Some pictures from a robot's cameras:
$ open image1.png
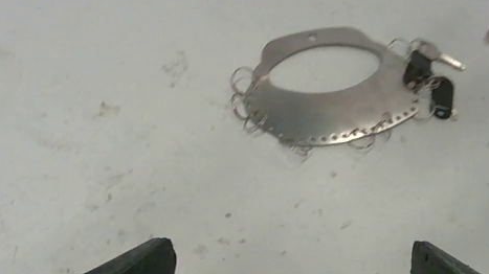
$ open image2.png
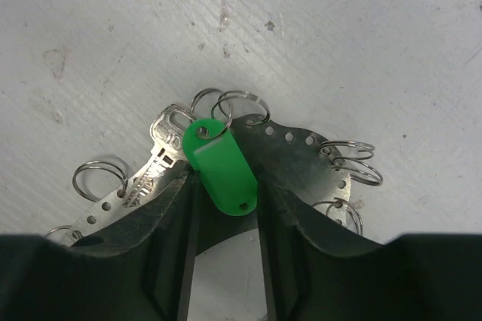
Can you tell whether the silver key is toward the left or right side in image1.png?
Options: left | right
right
